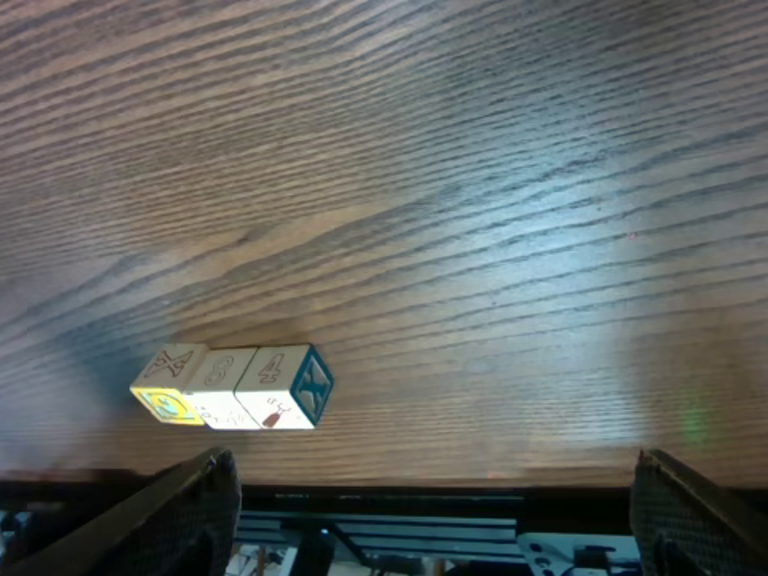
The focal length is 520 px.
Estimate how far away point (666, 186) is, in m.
0.163
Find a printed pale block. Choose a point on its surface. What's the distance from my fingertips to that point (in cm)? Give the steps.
Where the fingertips would meet: pixel (431, 476), depth ≈ 9.5 cm
Printed pale block: pixel (210, 399), depth ≈ 24.9 cm
Ahead = object depth − fingertip depth = 24.9 − 9.5 = 15.4 cm
Right of the fingertips ≈ -10.6 cm
Down from the fingertips ≈ 2.0 cm
Total distance = √(ahead² + right² + down²) = √(15.4² + (-10.6)² + 2.0²) = 18.8 cm
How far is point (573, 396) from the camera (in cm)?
24.1
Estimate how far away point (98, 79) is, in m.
0.178
